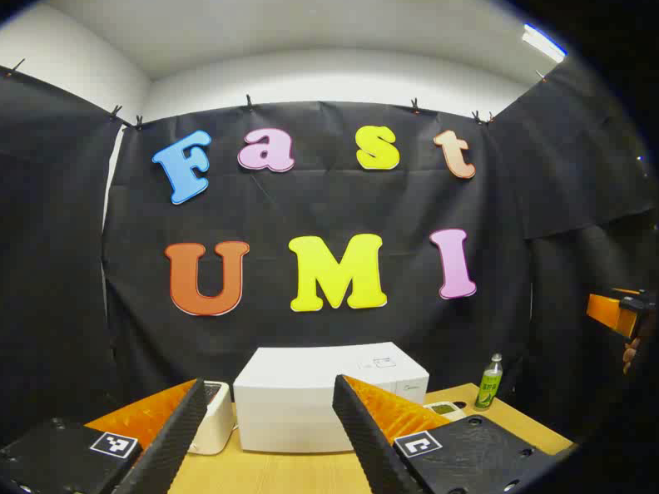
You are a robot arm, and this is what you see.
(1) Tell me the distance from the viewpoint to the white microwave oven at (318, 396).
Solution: 42cm
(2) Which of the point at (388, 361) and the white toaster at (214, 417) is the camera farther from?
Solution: the point at (388, 361)
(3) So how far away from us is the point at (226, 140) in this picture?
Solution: 95cm
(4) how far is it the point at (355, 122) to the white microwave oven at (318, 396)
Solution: 114cm
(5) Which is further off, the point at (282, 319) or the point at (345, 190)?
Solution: the point at (345, 190)
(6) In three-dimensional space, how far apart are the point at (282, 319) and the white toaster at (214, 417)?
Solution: 47cm
